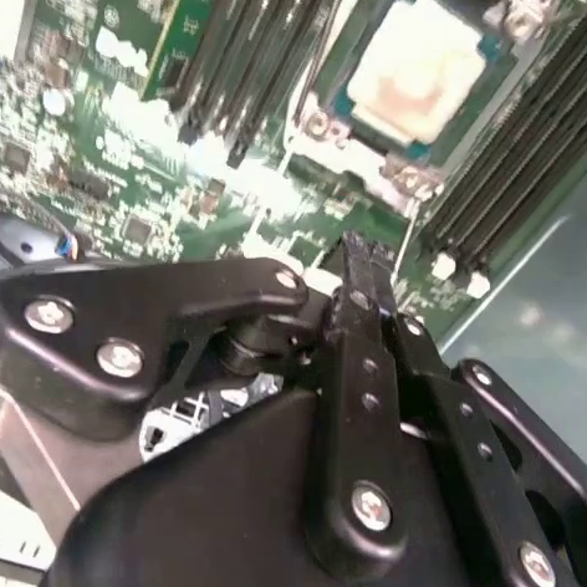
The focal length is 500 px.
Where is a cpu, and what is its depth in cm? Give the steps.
Location: (418, 61)
Endpoints: (369, 44), (463, 101)
Size in the image = sqrt((463 - 369)^2 + (101 - 44)^2) = 110 px
Actual size ≈ 4.3 cm
Distance = focal length * actual size / size in the image = 500 * 4.3 / 110 = 19.5 cm
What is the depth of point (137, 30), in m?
0.187
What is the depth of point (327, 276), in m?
0.146
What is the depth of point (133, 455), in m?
0.068
